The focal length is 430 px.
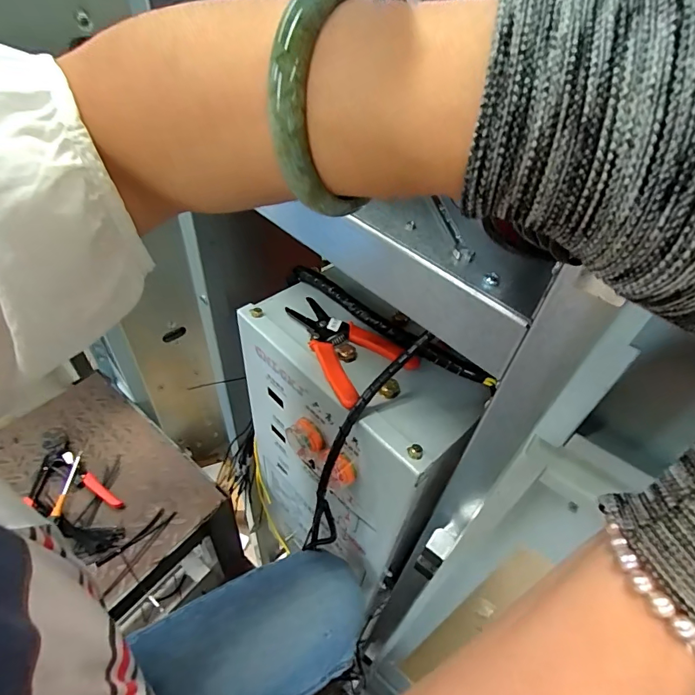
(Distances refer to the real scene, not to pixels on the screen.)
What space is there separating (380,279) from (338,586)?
36.8cm

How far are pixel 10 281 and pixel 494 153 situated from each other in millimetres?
188

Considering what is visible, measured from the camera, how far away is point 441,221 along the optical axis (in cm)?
31.7

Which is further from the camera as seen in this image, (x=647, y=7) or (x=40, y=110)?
(x=40, y=110)

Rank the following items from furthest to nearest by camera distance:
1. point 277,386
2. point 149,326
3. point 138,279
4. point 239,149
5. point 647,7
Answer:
point 149,326 → point 277,386 → point 138,279 → point 239,149 → point 647,7

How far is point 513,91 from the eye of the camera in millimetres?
93

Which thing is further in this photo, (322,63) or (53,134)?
(53,134)

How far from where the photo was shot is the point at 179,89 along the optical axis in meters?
0.162

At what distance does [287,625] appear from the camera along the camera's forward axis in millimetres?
468

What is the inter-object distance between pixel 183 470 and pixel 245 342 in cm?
33.1

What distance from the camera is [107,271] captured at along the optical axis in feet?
0.687

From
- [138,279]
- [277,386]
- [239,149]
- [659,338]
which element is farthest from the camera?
[277,386]

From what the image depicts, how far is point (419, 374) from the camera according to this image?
0.440 m

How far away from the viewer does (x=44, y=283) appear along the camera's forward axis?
0.183 meters

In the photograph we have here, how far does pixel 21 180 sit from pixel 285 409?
0.390 meters

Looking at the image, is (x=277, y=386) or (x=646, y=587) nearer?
(x=646, y=587)

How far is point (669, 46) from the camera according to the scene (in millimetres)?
84

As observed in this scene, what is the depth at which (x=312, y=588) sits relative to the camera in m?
0.493

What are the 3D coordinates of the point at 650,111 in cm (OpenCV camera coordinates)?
(6.0, -4.7, 8.5)

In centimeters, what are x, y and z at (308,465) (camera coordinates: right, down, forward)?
(-4.9, 15.0, 55.2)

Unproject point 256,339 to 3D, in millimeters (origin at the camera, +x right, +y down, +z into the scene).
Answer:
(-102, -9, 486)

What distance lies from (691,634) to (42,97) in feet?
0.956

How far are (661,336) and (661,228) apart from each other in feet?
0.445
